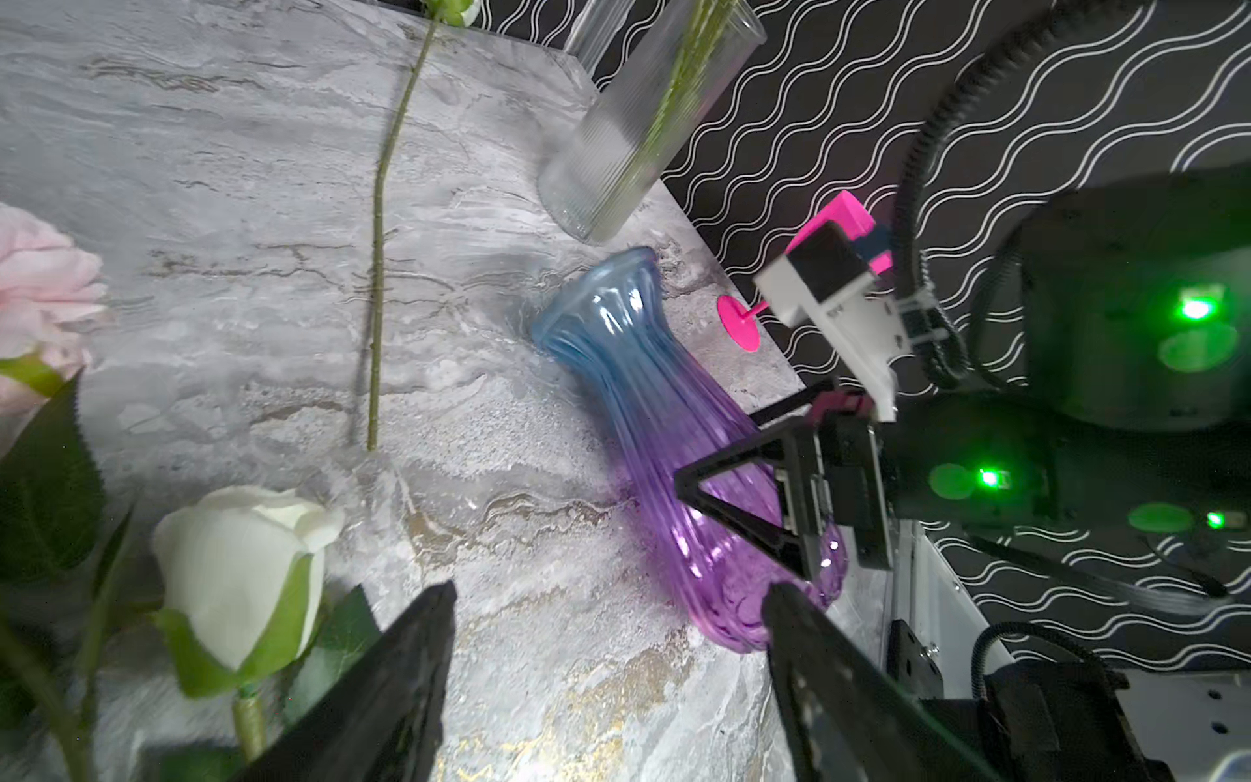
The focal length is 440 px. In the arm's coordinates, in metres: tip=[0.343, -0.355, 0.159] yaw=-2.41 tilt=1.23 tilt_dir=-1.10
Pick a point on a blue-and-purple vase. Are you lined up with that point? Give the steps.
Blue-and-purple vase: at (649, 405)
Where the gripper would land, going straight down: (408, 684)
Gap right in the image ~ 0.099 m
Gap up in the image ~ 0.143 m
Image right, in the arm's axes = (cos(yaw), sin(yaw)) = (cos(-2.41), sin(-2.41)) = (-0.744, -0.668)
Image up, in the arm's axes = (-sin(yaw), cos(yaw)) = (0.668, -0.744)
Move = gap right * image right + gap up * image up = 0.099 * (-0.744, -0.668) + 0.143 * (0.668, -0.744) = (0.022, -0.173) m
New position = tip + move = (0.343, -0.355) + (0.022, -0.173) = (0.365, -0.528) m
Distance to move = sqrt(0.022**2 + (-0.173)**2) = 0.174 m
Lined up (within 0.02 m)? 0.174 >= 0.02, so no
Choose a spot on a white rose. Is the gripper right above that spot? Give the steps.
White rose: at (236, 568)
Where the gripper would land, going straight down: (408, 684)
Gap right in the image ~ -0.072 m
Gap up in the image ~ 0.023 m
Image right, in the arm's axes = (cos(yaw), sin(yaw)) = (cos(-2.41), sin(-2.41)) = (-0.744, -0.668)
Image up, in the arm's axes = (-sin(yaw), cos(yaw)) = (0.668, -0.744)
Move = gap right * image right + gap up * image up = -0.072 * (-0.744, -0.668) + 0.023 * (0.668, -0.744) = (0.069, 0.031) m
New position = tip + move = (0.343, -0.355) + (0.069, 0.031) = (0.412, -0.324) m
Distance to move = sqrt(0.069**2 + 0.031**2) = 0.076 m
Lined up (within 0.02 m)? 0.076 >= 0.02, so no
